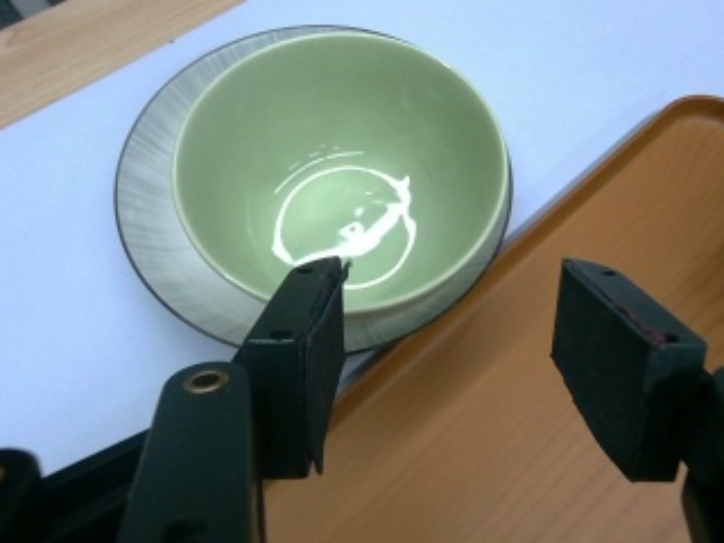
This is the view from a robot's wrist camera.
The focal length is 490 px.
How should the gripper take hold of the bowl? Gently, by its rim
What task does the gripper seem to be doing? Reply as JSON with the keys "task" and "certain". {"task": "handling tableware, perhaps picking up or having just put down a bowl", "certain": false}
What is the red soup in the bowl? There's no red soup; the bowl looks empty, with only light reflecting off its glossy inside.
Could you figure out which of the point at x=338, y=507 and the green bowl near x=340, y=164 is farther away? the green bowl near x=340, y=164
